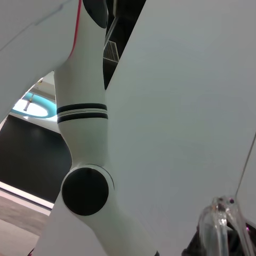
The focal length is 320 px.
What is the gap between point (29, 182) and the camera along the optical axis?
3.361 metres

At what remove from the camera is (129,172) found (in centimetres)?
76.1

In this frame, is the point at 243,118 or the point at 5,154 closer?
the point at 243,118

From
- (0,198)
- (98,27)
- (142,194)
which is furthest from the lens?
(0,198)

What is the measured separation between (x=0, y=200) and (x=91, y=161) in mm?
3057

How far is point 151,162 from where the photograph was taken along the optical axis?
76.4cm

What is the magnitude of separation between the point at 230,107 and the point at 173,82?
15.5 cm

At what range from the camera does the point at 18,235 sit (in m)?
2.927

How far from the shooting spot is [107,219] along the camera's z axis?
42.9 centimetres

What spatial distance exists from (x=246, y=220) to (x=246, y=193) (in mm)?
59

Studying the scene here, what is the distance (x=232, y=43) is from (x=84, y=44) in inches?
20.94

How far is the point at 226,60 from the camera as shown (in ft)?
2.683

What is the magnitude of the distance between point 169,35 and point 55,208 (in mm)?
519

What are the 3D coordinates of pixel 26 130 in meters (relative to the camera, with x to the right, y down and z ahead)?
(-1.080, 0.026, 3.501)

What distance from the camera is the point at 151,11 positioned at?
861 mm

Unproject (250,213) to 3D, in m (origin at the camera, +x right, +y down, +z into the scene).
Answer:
(0.278, 0.194, 0.725)

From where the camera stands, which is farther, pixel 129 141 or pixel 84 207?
pixel 129 141

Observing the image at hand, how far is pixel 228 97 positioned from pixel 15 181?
3001 millimetres

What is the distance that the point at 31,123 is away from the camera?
3.511 m

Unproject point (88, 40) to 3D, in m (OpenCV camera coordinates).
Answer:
(-0.050, -0.112, 0.420)

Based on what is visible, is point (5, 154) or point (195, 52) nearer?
point (195, 52)

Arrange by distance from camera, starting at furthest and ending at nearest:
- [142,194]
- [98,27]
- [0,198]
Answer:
1. [0,198]
2. [142,194]
3. [98,27]

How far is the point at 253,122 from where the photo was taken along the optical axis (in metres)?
0.776
